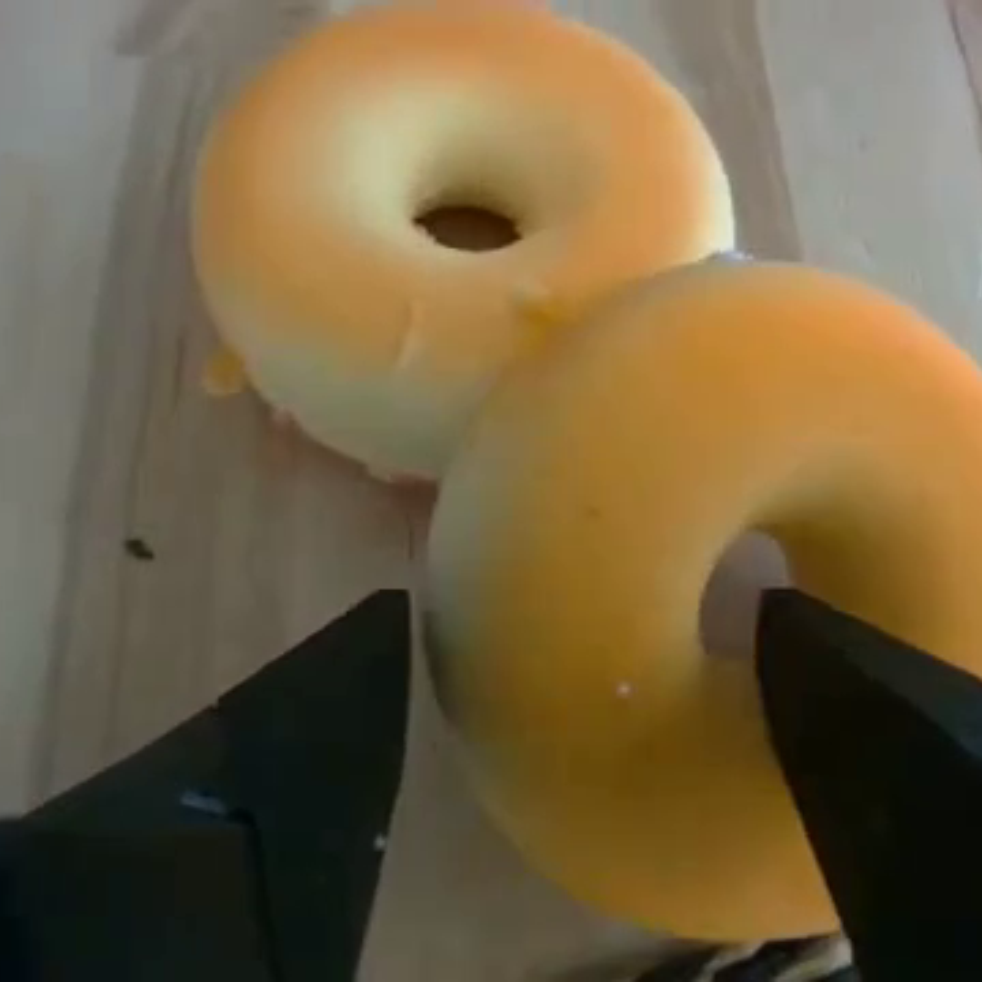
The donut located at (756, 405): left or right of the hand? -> Right
